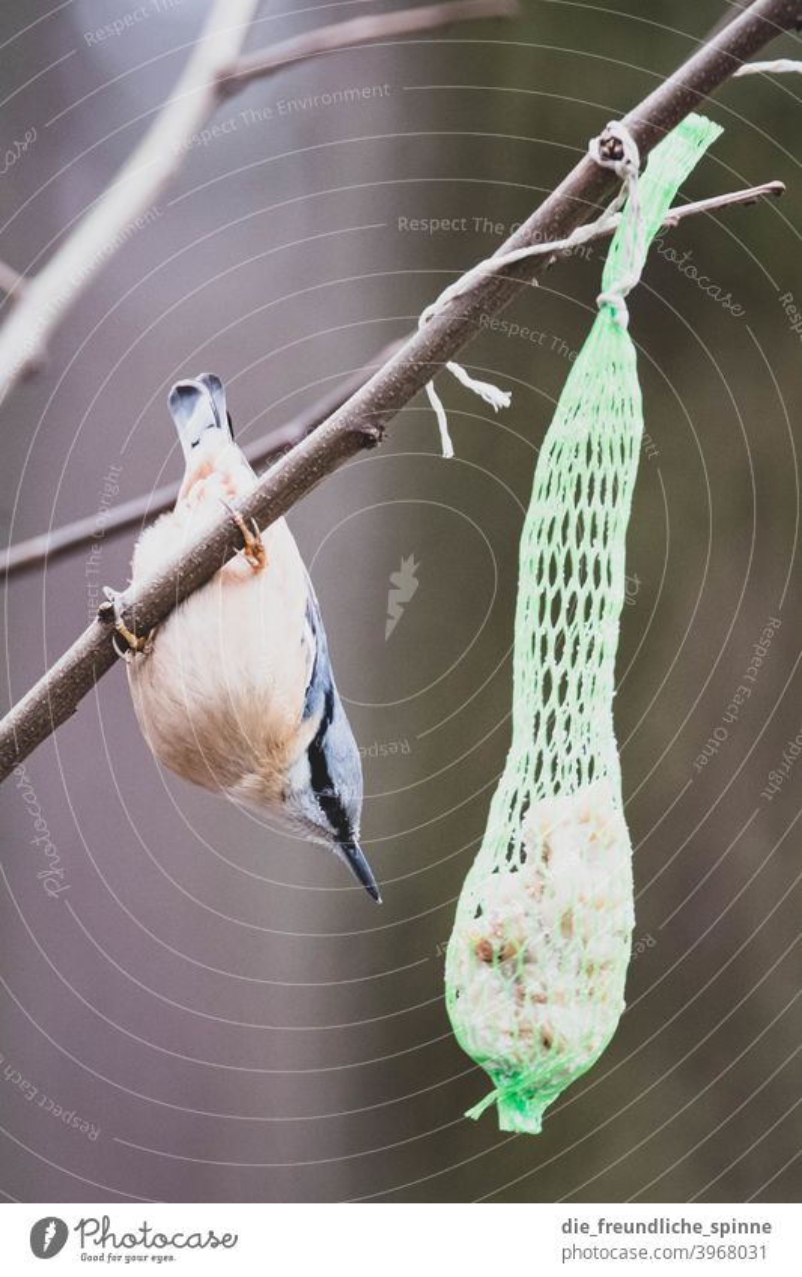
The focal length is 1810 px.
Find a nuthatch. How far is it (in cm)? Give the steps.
Position in the image: (244, 658)
Edges: (172, 391), (375, 897)
Span in the image = sqrt((375 - 172)^2 + (897 - 391)^2) = 545 px
True span ≈ 13.5 cm
Distance = focal length * true span / span in the image = 1810 * 13.5 / 545 = 44.8 cm
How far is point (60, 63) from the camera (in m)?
0.496
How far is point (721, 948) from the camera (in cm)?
53.2
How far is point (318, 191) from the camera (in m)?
0.497
